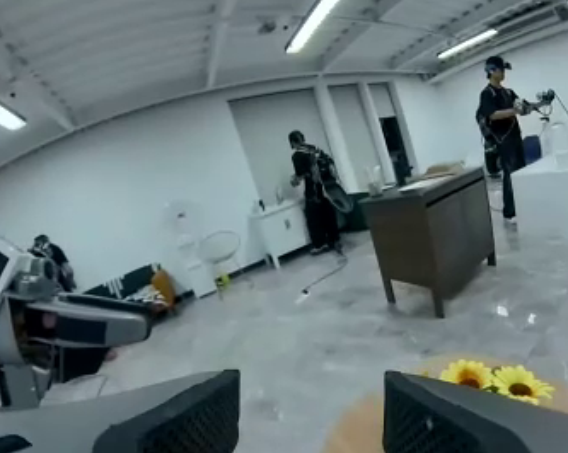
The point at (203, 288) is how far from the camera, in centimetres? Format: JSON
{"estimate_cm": 335.8}
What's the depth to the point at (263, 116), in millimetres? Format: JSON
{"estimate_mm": 4043}
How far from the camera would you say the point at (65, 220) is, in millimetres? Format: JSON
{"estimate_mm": 3034}
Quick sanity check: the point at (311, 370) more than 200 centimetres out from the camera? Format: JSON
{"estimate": false}
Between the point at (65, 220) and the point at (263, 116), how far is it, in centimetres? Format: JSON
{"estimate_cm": 330.6}
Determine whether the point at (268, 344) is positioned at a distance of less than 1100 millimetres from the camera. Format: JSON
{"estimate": false}
